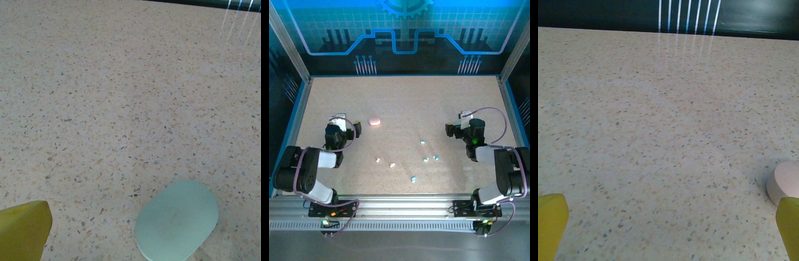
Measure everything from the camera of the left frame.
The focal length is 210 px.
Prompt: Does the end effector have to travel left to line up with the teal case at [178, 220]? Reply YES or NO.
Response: NO.

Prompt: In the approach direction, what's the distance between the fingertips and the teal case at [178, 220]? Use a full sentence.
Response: Ignoring sideways offset, the teal case at [178, 220] is ahead of the fingertips along the gripper's pointing direction by 3cm.

